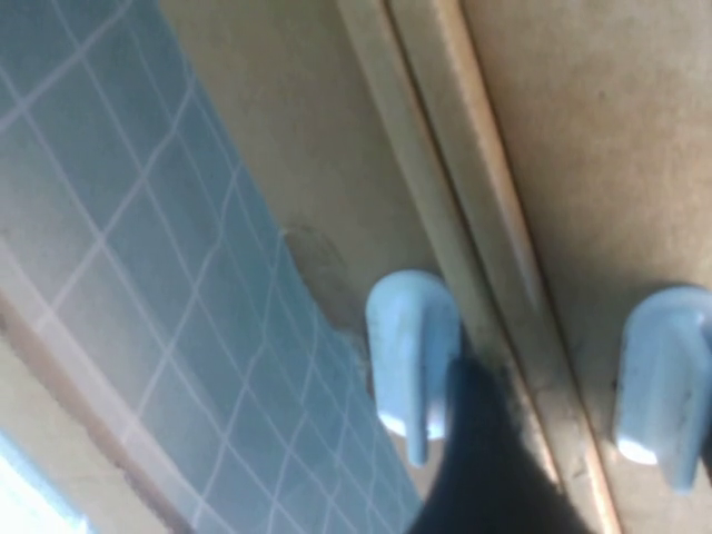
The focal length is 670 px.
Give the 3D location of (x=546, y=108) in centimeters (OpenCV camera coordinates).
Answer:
(2.6, -2.1, 8.7)

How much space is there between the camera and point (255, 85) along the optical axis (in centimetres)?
9.4

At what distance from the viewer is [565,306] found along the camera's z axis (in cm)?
10.3

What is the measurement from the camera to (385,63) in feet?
0.279

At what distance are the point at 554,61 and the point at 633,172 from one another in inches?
0.74

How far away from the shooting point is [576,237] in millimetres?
97

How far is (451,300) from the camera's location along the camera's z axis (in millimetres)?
104

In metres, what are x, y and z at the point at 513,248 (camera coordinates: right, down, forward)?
(0.024, -0.004, 0.095)

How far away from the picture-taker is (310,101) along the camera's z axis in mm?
93

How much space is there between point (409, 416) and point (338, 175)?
0.132 feet

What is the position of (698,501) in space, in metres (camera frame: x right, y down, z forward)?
(0.061, 0.039, 0.117)

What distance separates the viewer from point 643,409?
0.346 feet

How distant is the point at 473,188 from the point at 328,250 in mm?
26

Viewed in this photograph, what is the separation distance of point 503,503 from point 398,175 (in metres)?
0.047

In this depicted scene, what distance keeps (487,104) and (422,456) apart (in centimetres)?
5.7

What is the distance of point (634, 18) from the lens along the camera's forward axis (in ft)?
0.260

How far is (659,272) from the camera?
9.7cm
